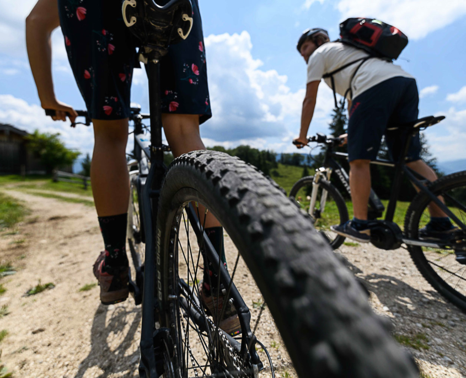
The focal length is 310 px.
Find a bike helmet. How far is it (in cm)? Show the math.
Pixel: (310, 35)
Edges: (296, 45), (325, 29)
Apparent size = √((325 - 296)² + (45 - 29)²) = 33 px
True size ≈ 23.1 cm
Depth = focal length × true size / apparent size = 310 × 23.1 / 33 = 217.0 cm
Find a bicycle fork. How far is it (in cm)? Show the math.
Pixel: (315, 189)
Edges: (313, 218), (323, 167)
Apparent size = √((323 - 313)² + (218 - 167)²) = 52 px
True size ≈ 37.9 cm
Depth = focal length × true size / apparent size = 310 × 37.9 / 52 = 225.9 cm
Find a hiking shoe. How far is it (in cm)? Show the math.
Pixel: (212, 311)
Edges: (198, 286), (239, 333)
Apparent size = √((239 - 198)² + (333 - 286)²) = 62 px
True size ≈ 17.7 cm
Depth = focal length × true size / apparent size = 310 × 17.7 / 62 = 88.5 cm
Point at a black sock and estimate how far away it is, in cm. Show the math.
Pixel: (209, 266)
Edges: (212, 291), (218, 226)
Apparent size = √((218 - 212)² + (291 - 226)²) = 65 px
True size ≈ 20.0 cm
Depth = focal length × true size / apparent size = 310 × 20.0 / 65 = 95.4 cm
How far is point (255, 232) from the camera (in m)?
0.561
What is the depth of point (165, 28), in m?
0.938
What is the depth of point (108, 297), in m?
1.160
